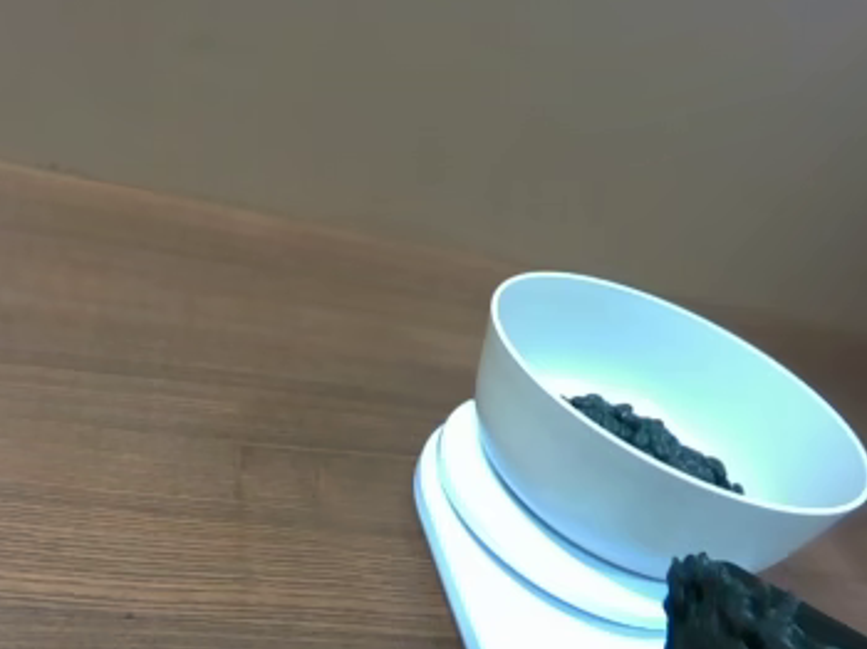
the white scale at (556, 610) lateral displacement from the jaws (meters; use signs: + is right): 0.09
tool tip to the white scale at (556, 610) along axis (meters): 0.16
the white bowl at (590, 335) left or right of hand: right
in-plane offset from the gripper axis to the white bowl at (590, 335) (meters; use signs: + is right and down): (0.14, 0.12)
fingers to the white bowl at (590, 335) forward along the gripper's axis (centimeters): 30
